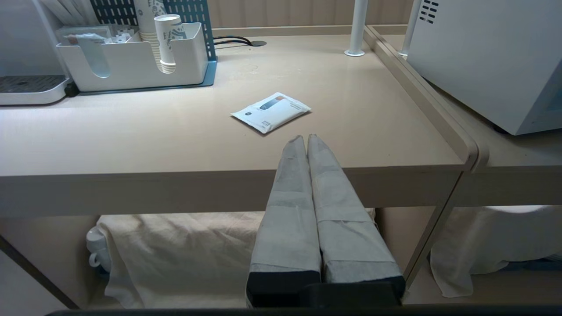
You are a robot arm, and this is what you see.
The distance between the lens and the spot at pixel (343, 101) is 58.6 cm.
Comparing how far the spot at pixel (104, 164) and the spot at pixel (116, 116) are from the camera, the nearer is the spot at pixel (104, 164).
Between the spot at pixel (132, 115) and the spot at pixel (101, 205), the lens is nearest to the spot at pixel (101, 205).
In the comparison between the spot at pixel (389, 162) and the spot at pixel (336, 127), the closer to the camera is the spot at pixel (389, 162).
From the spot at pixel (132, 115) to the spot at pixel (343, 101) it is 42.0 cm.
Measured in 3D, the distance from the spot at pixel (104, 164) to the spot at pixel (389, 162) is 43.7 cm.
